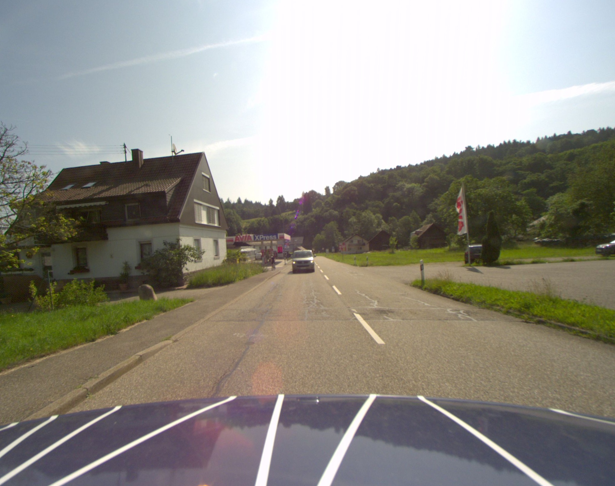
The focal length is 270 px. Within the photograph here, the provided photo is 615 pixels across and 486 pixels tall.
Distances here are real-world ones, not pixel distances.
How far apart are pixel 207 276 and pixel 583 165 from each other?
60044 mm

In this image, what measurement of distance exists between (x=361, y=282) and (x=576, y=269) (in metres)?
10.1

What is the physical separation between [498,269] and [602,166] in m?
40.8

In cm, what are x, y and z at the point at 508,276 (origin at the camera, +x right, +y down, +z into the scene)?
(952, 167, 1405)

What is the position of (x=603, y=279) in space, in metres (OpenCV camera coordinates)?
(10.88, 1.42, 11.20)

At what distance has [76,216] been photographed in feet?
61.5

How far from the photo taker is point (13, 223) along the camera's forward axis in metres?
9.87

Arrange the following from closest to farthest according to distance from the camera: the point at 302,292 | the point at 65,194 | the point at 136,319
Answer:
the point at 136,319, the point at 302,292, the point at 65,194

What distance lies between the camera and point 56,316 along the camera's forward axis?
7.68 metres

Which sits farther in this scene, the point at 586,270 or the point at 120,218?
the point at 120,218

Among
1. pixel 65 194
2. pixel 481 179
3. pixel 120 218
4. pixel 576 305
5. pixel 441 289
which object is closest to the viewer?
pixel 576 305

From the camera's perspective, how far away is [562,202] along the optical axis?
5363cm

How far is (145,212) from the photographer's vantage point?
57.5 feet

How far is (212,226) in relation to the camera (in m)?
22.5

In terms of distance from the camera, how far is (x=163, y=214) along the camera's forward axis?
17.5 m

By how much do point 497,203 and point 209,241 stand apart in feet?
186

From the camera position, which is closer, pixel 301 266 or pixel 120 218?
pixel 120 218

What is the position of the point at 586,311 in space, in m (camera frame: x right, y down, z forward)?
(5.82, 1.47, 6.29)

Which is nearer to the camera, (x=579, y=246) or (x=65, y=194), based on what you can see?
(x=65, y=194)

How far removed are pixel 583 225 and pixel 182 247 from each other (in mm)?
52233

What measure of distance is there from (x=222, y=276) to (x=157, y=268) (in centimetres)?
415

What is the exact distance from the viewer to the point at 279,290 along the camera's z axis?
12.8 m

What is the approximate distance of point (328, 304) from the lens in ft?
30.2
